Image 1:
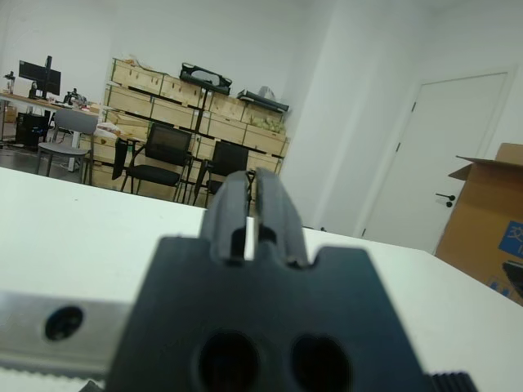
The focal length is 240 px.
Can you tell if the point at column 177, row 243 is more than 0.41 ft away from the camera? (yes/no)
No.

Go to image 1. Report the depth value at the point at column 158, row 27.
Approximately 8.9 ft.

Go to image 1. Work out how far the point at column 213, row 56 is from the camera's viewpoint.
Approximately 9.6 ft.

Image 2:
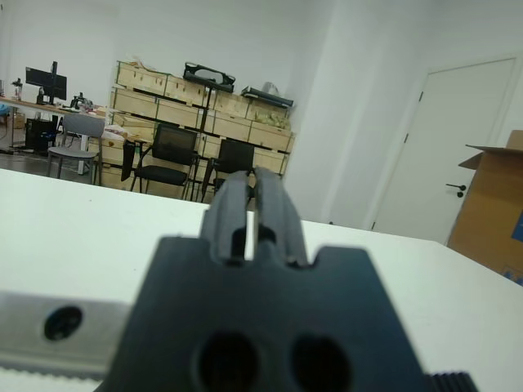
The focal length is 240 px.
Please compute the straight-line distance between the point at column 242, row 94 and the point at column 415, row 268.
Approximately 9.0 ft.

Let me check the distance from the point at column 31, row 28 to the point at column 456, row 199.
Approximately 18.6 ft.

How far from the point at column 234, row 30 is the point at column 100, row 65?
Approximately 7.1 ft.

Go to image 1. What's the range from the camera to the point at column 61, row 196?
Approximately 1.6 ft.

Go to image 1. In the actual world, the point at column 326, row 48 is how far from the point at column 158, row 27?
Approximately 6.2 ft.

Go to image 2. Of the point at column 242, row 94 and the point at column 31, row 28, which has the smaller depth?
The point at column 242, row 94.

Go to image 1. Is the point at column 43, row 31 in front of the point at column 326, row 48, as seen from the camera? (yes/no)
No.

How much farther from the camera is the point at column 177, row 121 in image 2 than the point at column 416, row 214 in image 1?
1.8 ft.

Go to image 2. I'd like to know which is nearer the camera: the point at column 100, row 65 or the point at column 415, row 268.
The point at column 415, row 268.

